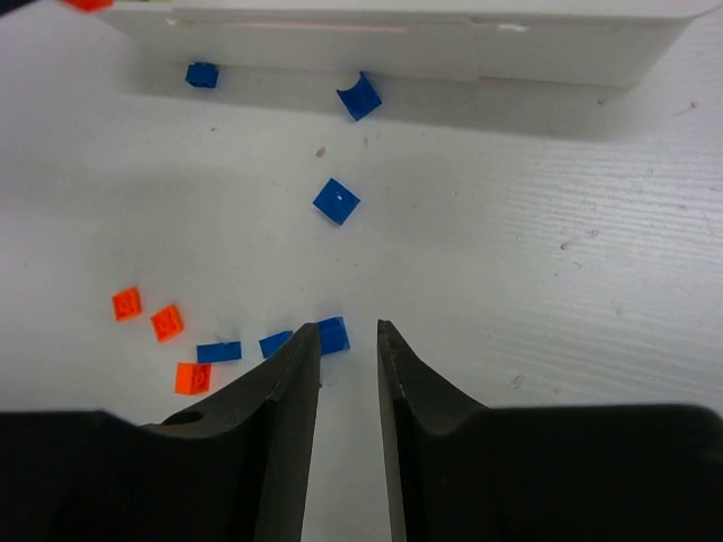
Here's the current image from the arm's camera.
Rejecting the object shown lower in the frame, which of the square orange lego @ 166,321 or the blue lego @ 334,200 would be chosen?
Answer: the blue lego
After a vertical cut through the gripper's center, which piece, left or right, should I keep to hold on to the square orange lego @ 166,321?
Answer: left
To move the square orange lego @ 166,321 toward the middle of the image, do I slide it left or right?
Answer: right
